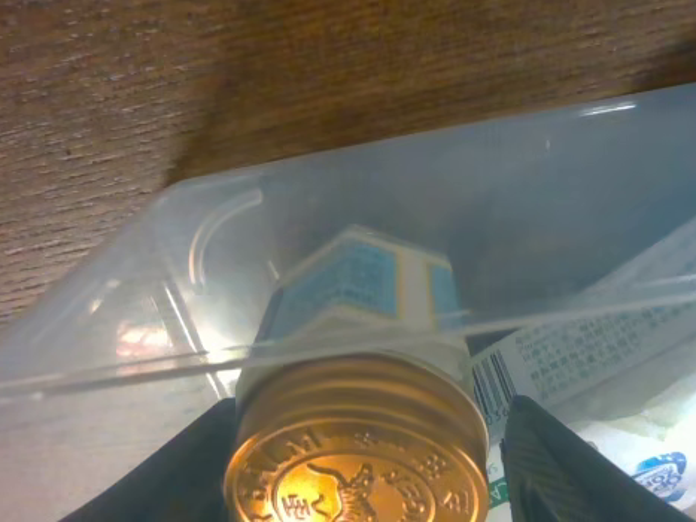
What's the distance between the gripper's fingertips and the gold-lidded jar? 3.1 cm
